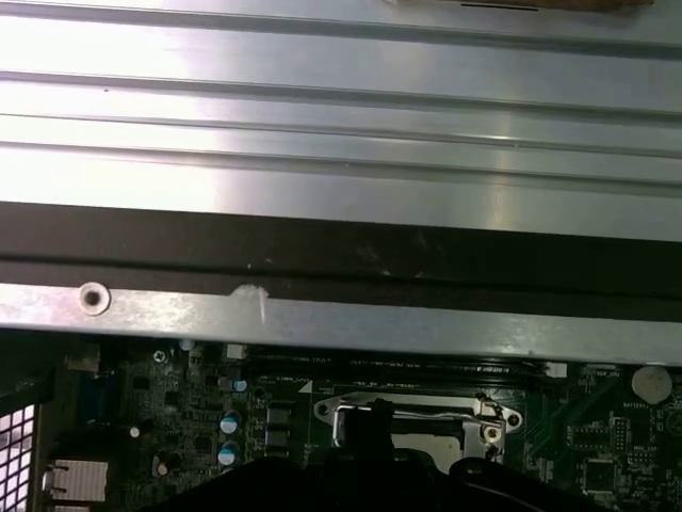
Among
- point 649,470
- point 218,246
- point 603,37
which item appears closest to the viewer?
point 218,246

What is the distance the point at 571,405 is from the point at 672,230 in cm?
11.5

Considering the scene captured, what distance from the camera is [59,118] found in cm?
23.1

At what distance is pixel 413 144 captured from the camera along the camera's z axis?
9.31 inches

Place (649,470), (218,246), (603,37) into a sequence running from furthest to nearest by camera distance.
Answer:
(603,37), (649,470), (218,246)

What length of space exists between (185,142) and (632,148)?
9.83 inches

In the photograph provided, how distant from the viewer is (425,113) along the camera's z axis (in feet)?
0.765

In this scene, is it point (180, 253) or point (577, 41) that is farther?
point (577, 41)

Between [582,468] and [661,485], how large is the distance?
40 millimetres

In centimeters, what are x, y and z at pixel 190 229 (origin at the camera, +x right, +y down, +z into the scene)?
(-2.2, -0.5, 6.1)

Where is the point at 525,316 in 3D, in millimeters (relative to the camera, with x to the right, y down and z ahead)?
(28, 8, 63)

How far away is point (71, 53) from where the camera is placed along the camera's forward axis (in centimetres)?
23.1

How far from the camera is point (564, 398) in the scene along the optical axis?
212 mm

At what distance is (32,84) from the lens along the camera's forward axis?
9.08 inches

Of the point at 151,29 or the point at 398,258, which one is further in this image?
the point at 151,29

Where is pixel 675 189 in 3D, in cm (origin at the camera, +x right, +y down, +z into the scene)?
(18.9, -4.1, 23.6)

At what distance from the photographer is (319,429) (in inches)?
8.24

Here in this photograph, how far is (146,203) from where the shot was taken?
0.769 ft

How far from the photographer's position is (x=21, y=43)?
23.1 cm

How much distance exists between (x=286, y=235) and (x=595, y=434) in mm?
223

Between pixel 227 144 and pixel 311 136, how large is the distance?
0.047 meters

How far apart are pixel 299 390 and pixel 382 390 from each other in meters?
0.041

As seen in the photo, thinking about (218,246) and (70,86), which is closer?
(218,246)
